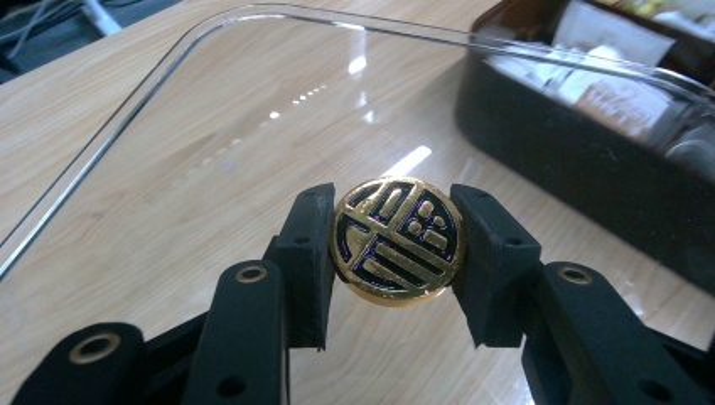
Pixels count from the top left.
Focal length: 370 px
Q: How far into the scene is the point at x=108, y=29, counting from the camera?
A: 142.9 centimetres
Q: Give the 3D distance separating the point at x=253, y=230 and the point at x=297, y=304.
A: 15.9 centimetres
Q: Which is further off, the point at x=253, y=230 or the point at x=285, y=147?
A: the point at x=285, y=147
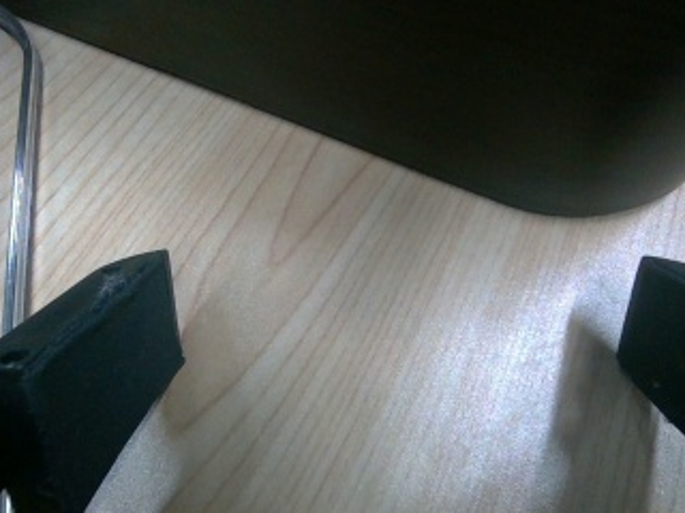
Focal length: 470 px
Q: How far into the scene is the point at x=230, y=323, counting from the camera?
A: 9.9 centimetres
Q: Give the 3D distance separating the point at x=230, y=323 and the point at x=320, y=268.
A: 2.3 centimetres
